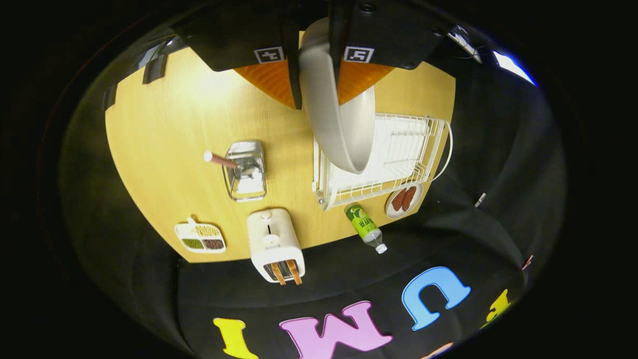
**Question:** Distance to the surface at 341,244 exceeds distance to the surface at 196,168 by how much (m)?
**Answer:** 0.413 meters.

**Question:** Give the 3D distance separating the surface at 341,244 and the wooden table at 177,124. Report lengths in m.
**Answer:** 0.781 meters.

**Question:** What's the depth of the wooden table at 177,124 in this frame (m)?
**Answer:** 0.252 meters.

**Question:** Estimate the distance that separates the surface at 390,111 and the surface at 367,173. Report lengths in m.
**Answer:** 0.216 meters.

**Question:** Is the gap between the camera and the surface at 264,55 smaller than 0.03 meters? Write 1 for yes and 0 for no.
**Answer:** 0

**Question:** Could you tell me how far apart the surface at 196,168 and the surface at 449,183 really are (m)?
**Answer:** 1.229 meters.

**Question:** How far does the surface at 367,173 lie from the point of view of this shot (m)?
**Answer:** 0.497 meters.

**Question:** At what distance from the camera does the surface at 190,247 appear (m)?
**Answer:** 0.429 meters.

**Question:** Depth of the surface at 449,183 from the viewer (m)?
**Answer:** 0.867 meters.

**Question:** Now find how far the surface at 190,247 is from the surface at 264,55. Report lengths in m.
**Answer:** 0.649 meters.

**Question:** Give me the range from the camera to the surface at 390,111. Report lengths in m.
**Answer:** 0.418 meters.

